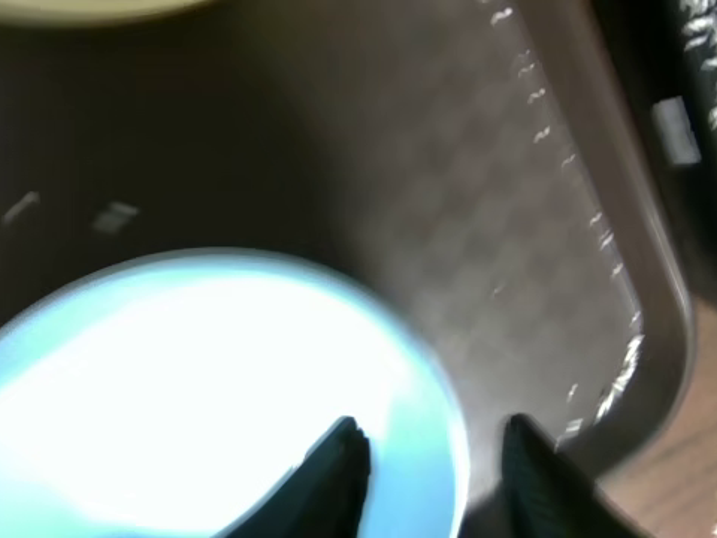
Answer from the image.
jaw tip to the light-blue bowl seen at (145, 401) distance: 89 mm
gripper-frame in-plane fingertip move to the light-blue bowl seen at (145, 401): left 79 mm and down 21 mm
